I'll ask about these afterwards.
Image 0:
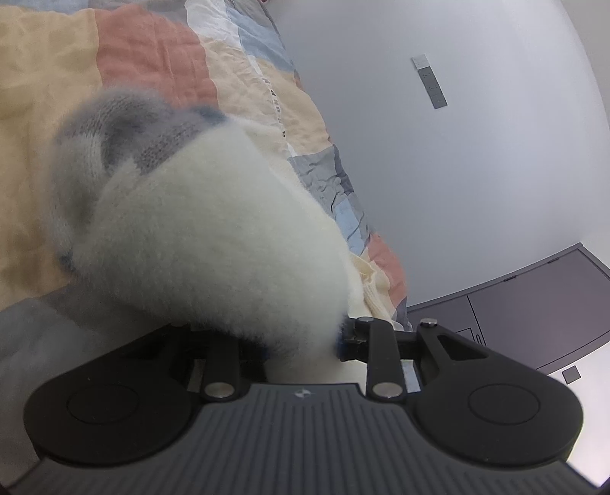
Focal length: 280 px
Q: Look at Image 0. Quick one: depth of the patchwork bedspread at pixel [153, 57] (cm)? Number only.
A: 21.2
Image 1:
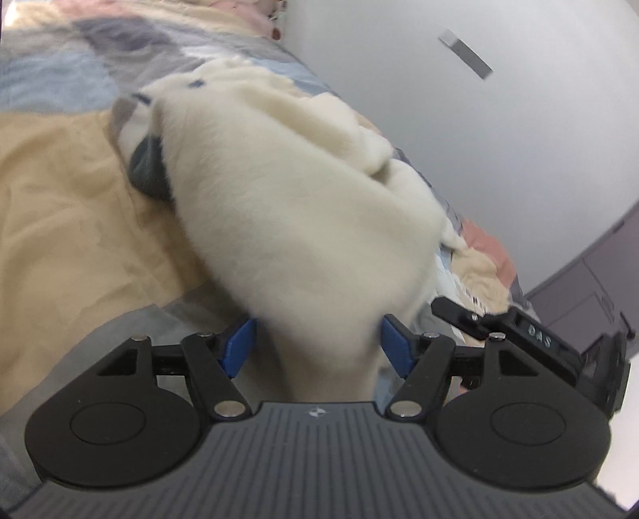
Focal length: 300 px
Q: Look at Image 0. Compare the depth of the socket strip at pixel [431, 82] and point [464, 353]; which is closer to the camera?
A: point [464, 353]
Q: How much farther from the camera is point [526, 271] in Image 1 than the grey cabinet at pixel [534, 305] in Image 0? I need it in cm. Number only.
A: 43.8
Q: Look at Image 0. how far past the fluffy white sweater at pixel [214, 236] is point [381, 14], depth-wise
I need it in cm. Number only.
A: 115.4
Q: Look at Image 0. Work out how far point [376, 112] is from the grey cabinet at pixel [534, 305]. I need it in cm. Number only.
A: 153.2
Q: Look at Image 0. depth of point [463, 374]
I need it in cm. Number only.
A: 6.1
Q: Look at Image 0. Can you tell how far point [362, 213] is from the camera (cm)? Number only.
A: 82.4
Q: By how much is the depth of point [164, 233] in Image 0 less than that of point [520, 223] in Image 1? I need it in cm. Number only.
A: 156.0
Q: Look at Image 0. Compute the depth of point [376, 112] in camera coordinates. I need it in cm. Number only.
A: 150.0
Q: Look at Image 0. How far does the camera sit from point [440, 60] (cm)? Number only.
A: 128.1
